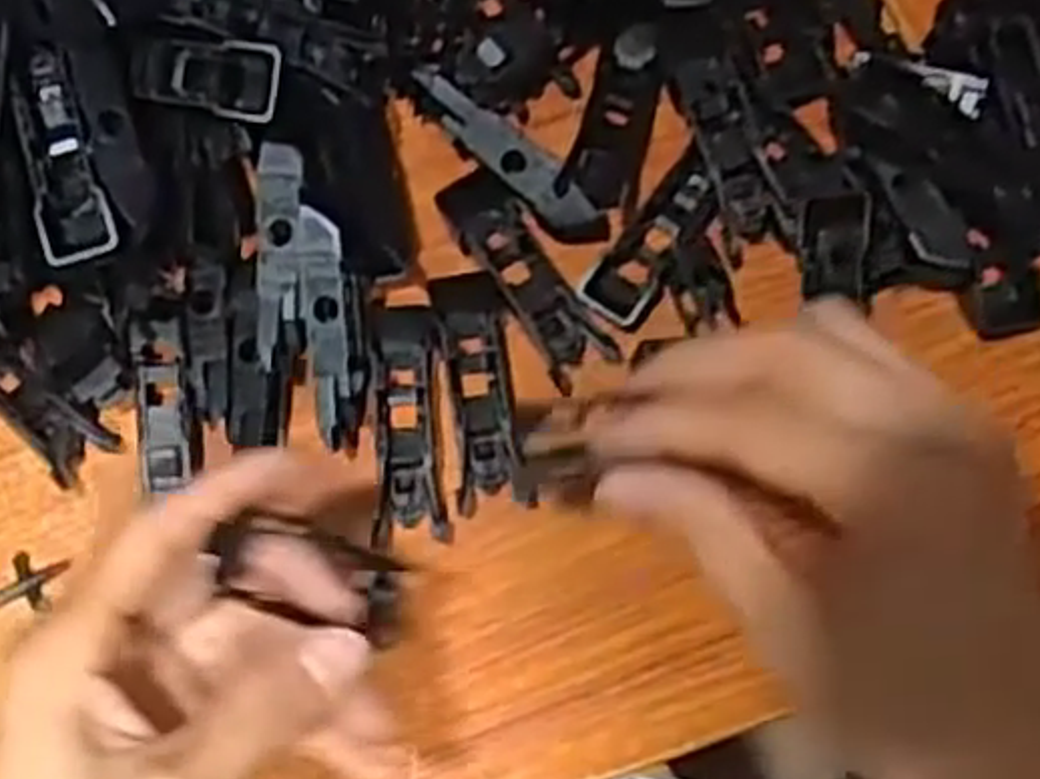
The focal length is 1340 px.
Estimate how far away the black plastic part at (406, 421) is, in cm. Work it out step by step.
Edge pixels: (404, 304), (415, 529)
Real span ≈ 6.5 cm
Apparent span = sqrt((415 - 404)^2 + (529 - 304)^2) = 225 px
Depth = focal length * real span / apparent span = 1340 * 6.5 / 225 = 38.7 cm
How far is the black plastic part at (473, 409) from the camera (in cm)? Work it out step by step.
Edge pixels: (463, 275), (493, 497)
Real span ≈ 6.5 cm
Apparent span = sqrt((493 - 463)^2 + (497 - 275)^2) = 224 px
Depth = focal length * real span / apparent span = 1340 * 6.5 / 224 = 38.9 cm
